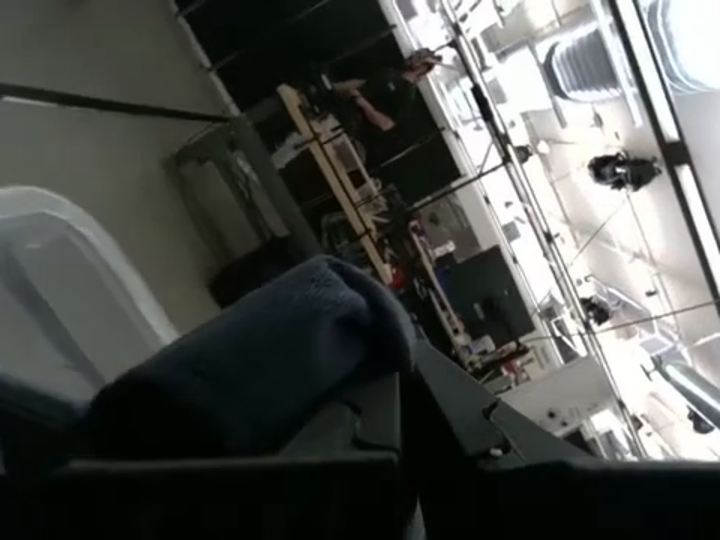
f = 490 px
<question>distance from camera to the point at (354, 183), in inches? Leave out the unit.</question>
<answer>112.5</answer>
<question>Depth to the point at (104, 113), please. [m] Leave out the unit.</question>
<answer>2.412</answer>
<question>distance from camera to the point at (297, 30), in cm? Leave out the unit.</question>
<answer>378.1</answer>
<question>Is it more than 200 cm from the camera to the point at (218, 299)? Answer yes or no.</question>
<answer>yes</answer>
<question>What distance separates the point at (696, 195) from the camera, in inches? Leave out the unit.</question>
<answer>89.6</answer>
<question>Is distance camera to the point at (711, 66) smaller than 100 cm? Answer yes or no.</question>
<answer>no</answer>
